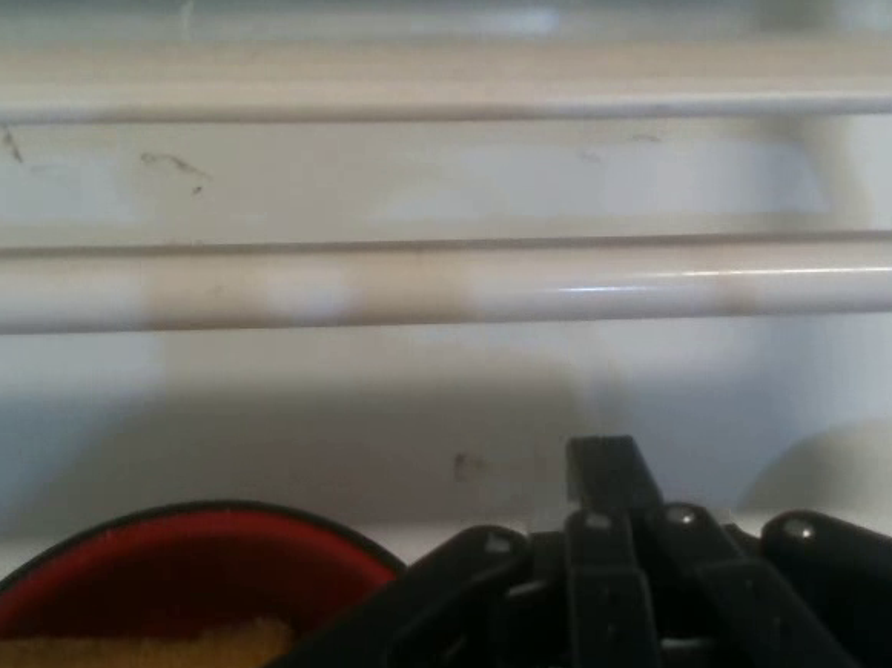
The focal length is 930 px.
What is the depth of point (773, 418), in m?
0.322
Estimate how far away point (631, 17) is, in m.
0.397
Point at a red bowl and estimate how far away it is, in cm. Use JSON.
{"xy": [175, 572], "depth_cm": 24.6}
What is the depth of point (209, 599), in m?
0.254
